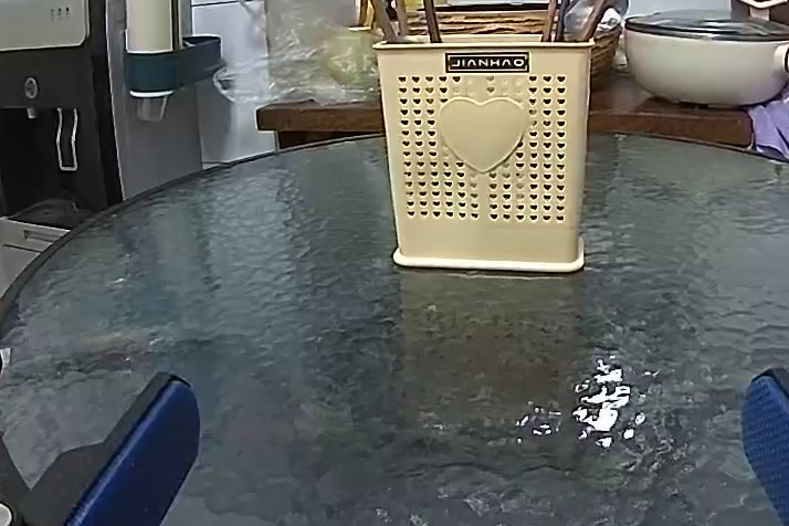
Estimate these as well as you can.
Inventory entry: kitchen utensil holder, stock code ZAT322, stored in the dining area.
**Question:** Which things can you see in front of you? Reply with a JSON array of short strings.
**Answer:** ["cream perforated utensil holder", "round textured glass table", "white pot with a lid", "black and silver appliance", "clear plastic bag", "wooden surface", "purple cloth", "blue gripper fingers"]

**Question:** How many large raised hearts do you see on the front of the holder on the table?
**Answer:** One large heart

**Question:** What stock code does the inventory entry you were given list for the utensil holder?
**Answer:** ZAT322

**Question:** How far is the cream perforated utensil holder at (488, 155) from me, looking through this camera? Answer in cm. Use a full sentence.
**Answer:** Along the camera's viewing axis, the cream perforated utensil holder at (488, 155) is 44.6 cm out.

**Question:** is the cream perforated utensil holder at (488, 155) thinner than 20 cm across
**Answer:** yep

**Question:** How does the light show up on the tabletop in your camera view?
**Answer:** A bright patch of glare reflects off the textured glass near the lower right.

